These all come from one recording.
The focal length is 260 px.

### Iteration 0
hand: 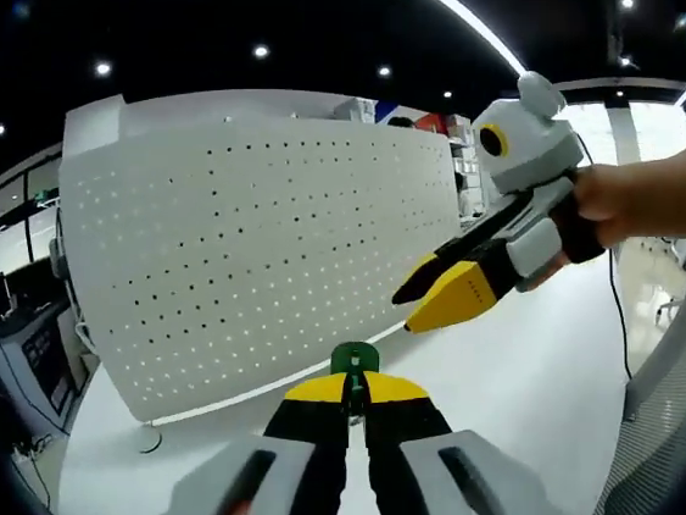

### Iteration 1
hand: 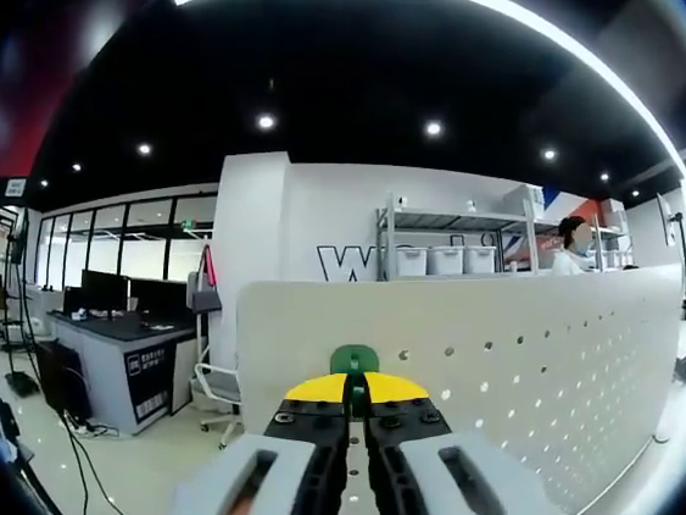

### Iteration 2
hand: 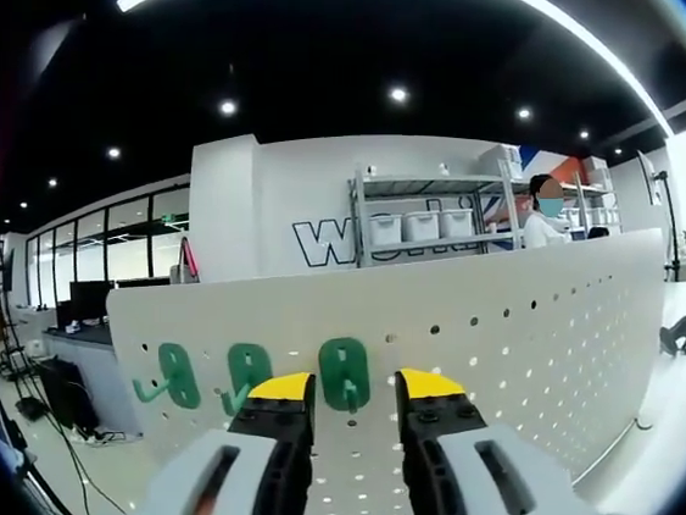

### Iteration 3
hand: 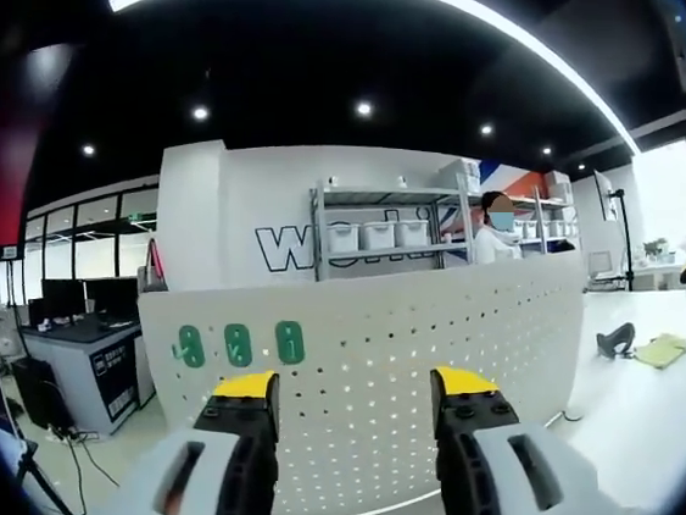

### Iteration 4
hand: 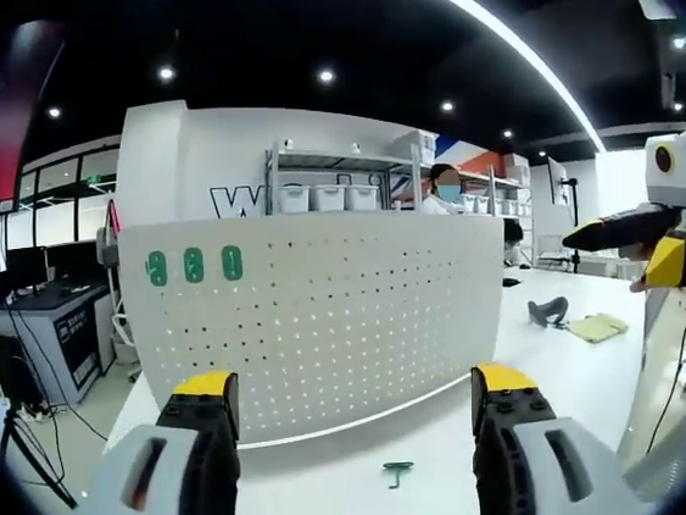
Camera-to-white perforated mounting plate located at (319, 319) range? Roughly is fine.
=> Roughly 36 centimetres.
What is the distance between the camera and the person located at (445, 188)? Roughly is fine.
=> 168 centimetres.
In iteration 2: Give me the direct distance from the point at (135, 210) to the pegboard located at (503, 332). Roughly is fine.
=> About 433 centimetres, straight-line.
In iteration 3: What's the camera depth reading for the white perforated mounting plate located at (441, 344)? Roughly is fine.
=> The depth is 27 centimetres.
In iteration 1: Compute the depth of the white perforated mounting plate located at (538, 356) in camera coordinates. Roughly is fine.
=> 12 centimetres.
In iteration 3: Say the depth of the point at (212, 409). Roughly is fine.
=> It's about 7 centimetres away.
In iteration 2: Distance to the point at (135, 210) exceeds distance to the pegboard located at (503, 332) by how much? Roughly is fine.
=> by 276 centimetres
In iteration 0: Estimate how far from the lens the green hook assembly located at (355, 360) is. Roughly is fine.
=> It's roughly 12 centimetres from the lens.
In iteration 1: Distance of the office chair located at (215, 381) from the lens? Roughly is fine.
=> I'd say 147 centimetres.
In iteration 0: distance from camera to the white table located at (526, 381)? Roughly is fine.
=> Roughly 24 centimetres from the viewpoint.
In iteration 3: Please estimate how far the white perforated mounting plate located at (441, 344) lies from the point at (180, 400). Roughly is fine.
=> Just about 30 centimetres.
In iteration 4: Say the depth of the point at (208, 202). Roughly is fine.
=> It's 236 centimetres away.
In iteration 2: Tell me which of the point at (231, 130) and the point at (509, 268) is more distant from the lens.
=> The point at (231, 130), I'd say.
